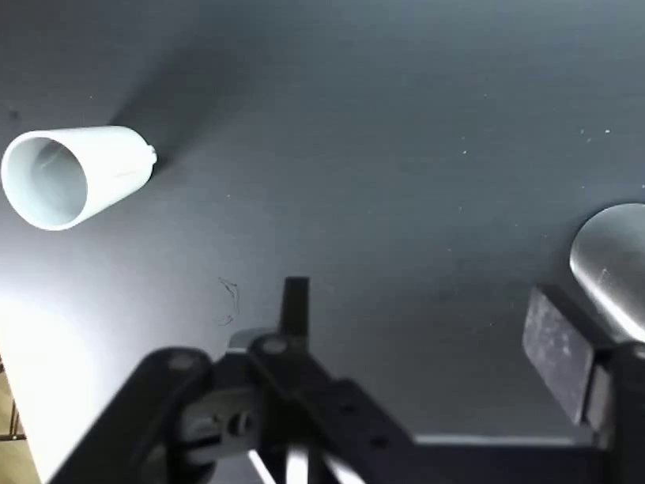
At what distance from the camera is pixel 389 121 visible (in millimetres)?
546

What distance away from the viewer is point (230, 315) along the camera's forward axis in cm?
63.9

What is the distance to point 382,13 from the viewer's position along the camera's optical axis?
0.521 meters

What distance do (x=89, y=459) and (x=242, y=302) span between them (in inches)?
21.57

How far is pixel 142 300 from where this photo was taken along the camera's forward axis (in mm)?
656

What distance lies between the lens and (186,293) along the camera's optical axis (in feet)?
2.108

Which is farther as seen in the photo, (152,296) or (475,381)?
(152,296)

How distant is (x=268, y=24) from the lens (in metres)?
0.543

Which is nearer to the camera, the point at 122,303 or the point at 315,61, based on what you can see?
the point at 315,61

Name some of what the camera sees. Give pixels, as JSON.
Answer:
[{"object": "mug", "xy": [79, 174]}]

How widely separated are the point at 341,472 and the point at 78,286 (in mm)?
648

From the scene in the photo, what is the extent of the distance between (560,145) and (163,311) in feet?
1.467

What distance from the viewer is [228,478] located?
708 millimetres

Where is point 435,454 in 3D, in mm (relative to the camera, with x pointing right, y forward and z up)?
(16, 84, -31)

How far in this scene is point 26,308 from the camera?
0.689 metres

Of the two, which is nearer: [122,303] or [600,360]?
[600,360]

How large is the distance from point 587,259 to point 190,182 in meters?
0.386

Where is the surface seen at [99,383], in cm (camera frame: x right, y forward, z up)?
(-27.1, 70.1, -17.2)
